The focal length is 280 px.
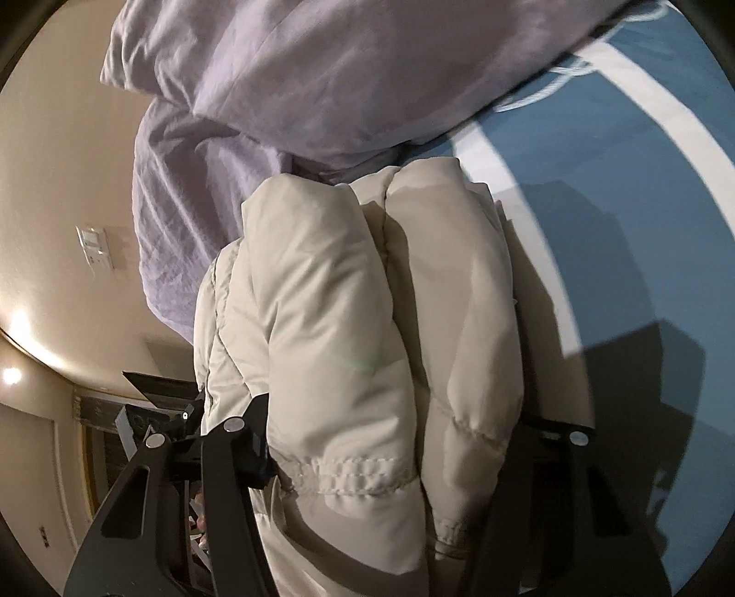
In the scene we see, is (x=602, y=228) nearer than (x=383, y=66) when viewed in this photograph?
Yes

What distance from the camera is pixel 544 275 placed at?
11.9 centimetres

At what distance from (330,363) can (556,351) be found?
0.10m

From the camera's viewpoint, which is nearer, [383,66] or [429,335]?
[429,335]

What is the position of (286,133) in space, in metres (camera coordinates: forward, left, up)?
(0.214, 0.071, 0.147)

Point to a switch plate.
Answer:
(97, 246)

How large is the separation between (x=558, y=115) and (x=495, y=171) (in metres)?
0.06

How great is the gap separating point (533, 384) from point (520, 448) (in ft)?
0.20

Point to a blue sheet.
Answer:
(620, 207)

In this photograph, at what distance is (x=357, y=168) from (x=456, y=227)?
0.733ft

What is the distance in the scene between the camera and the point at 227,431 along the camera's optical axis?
7.6cm

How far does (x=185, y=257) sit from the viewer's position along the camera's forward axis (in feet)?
1.18

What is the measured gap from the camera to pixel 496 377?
0.226 ft

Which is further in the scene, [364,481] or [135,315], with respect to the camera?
[135,315]

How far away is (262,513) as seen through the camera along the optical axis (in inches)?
3.11

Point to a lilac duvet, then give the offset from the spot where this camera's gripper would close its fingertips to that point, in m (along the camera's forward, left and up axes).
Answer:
(322, 69), offset (0.016, 0.032, 0.195)

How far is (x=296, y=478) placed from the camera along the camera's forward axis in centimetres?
6.9

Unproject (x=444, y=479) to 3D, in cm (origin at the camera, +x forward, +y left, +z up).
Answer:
(6.3, -2.1, -4.9)

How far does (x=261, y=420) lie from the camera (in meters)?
0.09

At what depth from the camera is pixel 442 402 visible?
0.240 feet
